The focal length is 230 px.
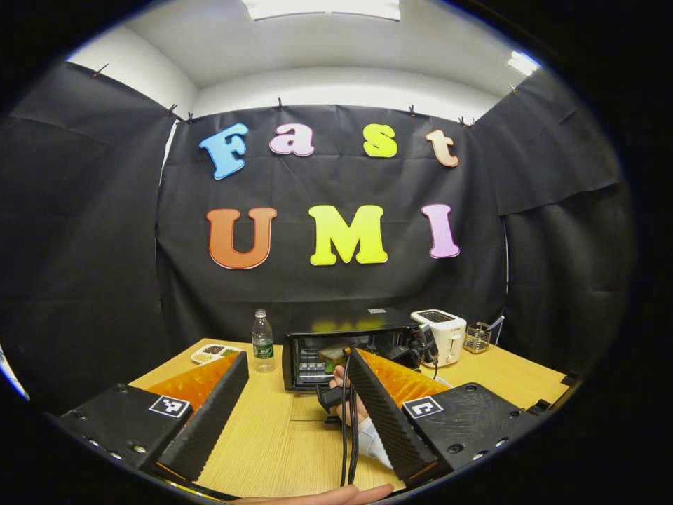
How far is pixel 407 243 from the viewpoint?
3.206 ft

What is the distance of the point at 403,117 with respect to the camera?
1104mm

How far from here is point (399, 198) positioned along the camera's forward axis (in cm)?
103.0

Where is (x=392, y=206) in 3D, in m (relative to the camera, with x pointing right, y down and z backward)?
(0.271, -0.244, -1.019)

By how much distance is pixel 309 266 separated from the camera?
0.914m

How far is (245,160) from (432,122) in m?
1.181

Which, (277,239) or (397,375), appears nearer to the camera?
(397,375)

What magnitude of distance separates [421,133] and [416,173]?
14.26 inches

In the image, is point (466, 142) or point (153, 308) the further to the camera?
point (466, 142)

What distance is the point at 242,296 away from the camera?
0.849 m

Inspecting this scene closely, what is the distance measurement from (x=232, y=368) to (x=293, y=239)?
2.738 ft

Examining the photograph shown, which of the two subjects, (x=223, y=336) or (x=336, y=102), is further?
(x=336, y=102)

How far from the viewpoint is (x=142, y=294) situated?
643 millimetres

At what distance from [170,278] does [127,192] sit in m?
0.483

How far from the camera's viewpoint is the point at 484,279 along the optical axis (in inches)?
38.24

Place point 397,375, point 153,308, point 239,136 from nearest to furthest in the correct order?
point 397,375, point 153,308, point 239,136

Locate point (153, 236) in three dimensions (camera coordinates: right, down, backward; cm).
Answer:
(-78.2, -8.5, -72.8)

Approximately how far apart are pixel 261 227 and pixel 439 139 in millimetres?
1174

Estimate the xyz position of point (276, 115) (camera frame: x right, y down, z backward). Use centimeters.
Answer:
(-28.8, -84.9, -97.1)

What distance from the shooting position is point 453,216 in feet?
3.367

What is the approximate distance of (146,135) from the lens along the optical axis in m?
0.621

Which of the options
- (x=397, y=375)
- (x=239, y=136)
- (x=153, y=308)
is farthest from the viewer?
(x=239, y=136)

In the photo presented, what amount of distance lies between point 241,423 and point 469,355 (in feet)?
2.252
